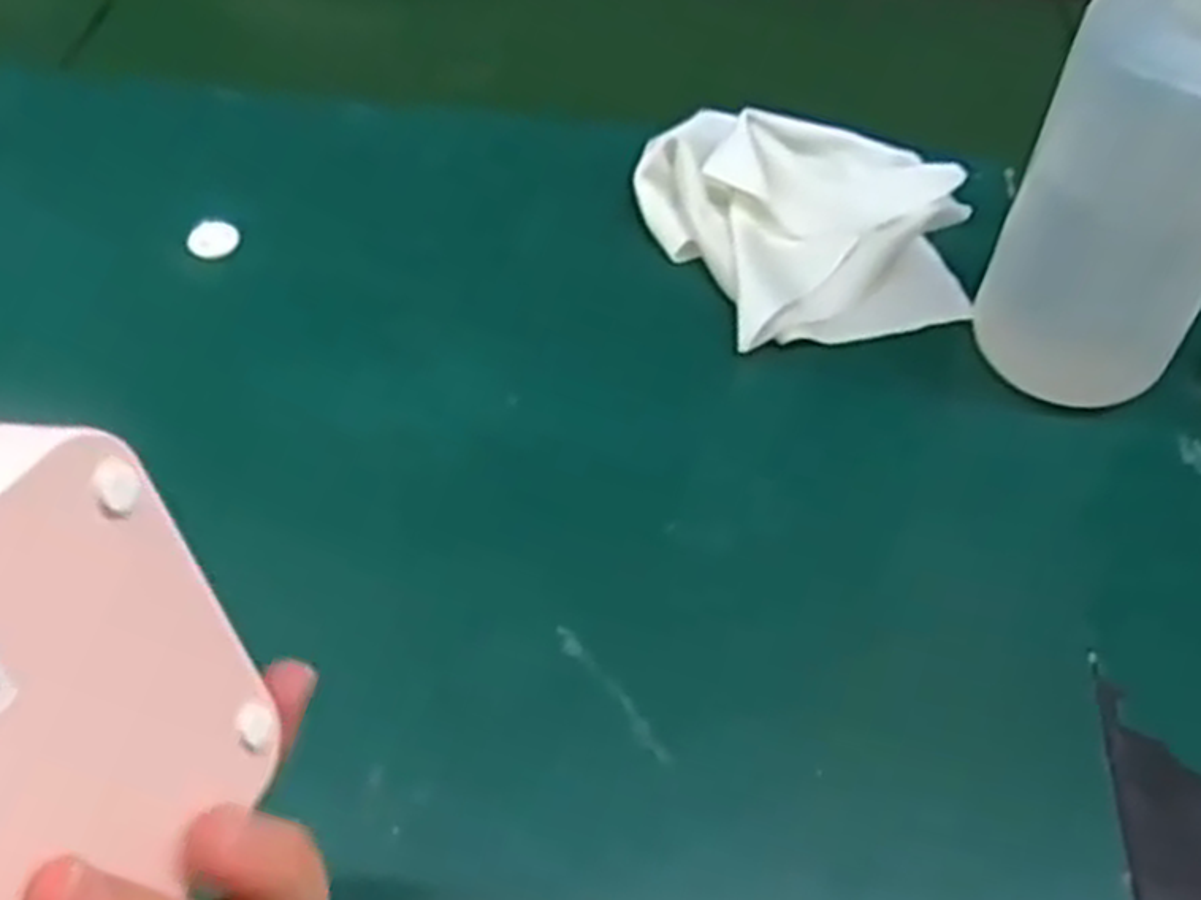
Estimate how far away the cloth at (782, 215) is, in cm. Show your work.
Edge pixels: (639, 209), (970, 209)
Real size ≈ 13.8 cm
Size in the image = 970 - 639 = 331 px
Focal length ≈ 1230 px
Depth = focal length × real size / size in the image = 1230 × 13.8 / 331 = 51.3 cm
